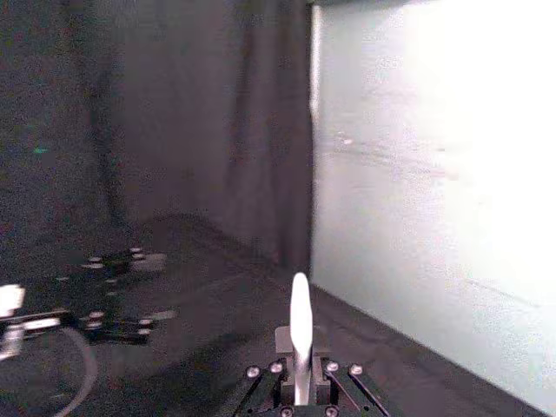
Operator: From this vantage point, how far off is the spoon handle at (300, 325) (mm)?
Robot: around 149 millimeters
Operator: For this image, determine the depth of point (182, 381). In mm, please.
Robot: around 372 millimeters
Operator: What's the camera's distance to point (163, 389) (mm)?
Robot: around 362 millimeters
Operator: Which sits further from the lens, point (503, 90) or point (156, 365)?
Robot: point (503, 90)
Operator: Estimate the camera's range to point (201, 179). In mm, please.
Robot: around 831 millimeters
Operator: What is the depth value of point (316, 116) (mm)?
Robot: around 838 millimeters
